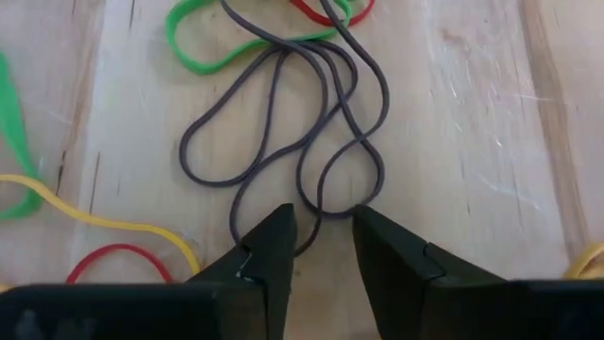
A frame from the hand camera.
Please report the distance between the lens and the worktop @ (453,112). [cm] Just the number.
12.1

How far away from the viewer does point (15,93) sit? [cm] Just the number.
11.3

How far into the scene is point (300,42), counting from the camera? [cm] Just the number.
12.3

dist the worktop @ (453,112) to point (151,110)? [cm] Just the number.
11.6

